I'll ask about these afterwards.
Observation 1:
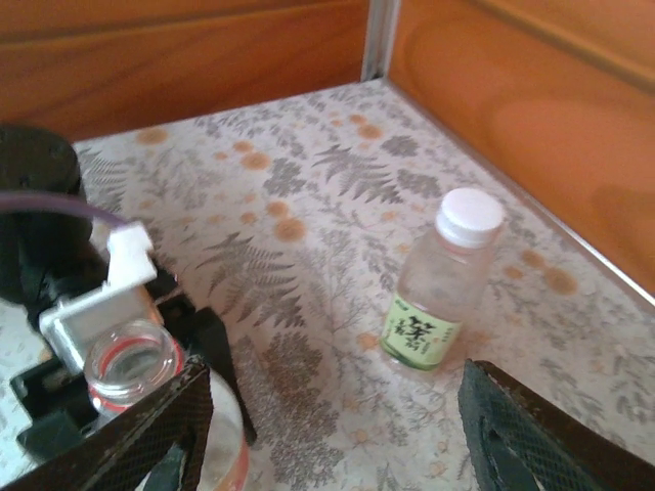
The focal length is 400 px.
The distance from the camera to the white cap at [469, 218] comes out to 242 mm.
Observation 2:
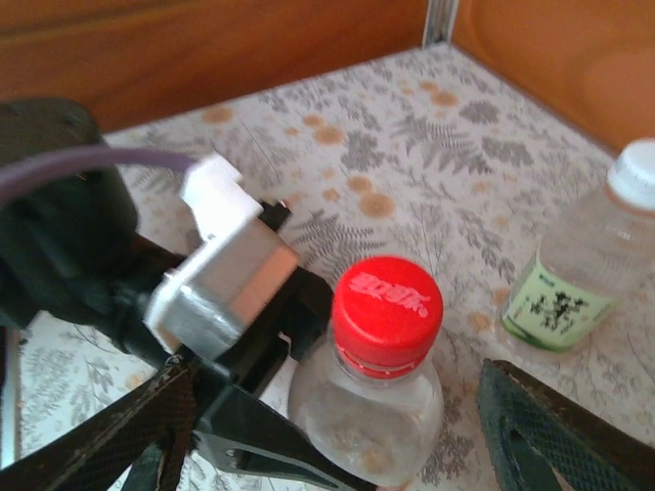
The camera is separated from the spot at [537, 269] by 278 mm.
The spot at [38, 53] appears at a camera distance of 520 mm.
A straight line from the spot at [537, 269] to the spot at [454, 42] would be 638 mm long.
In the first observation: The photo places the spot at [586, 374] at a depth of 395 mm.
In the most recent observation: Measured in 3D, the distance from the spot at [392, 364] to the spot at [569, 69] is 647 mm.
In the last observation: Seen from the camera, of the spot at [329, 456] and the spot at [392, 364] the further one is the spot at [329, 456].
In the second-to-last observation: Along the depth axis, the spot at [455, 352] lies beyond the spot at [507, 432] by 331 mm.
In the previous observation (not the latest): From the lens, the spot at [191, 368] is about 86 mm away.
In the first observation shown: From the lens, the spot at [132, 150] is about 588 mm away.
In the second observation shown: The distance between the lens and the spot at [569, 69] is 574 mm.
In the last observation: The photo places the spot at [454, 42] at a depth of 758 mm.
